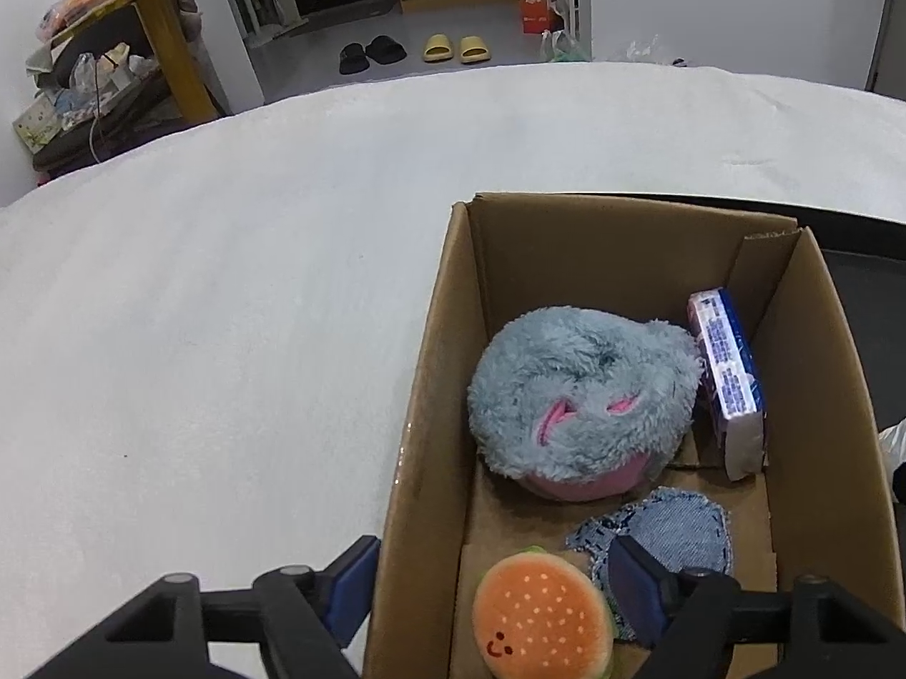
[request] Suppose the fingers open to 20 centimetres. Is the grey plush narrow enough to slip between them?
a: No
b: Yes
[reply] b
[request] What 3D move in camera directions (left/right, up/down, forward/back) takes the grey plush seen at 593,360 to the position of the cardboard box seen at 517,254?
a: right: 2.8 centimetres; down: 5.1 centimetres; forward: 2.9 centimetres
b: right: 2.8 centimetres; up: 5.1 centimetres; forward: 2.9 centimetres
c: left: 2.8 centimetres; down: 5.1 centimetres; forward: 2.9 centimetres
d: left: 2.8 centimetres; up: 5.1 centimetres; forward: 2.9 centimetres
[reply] d
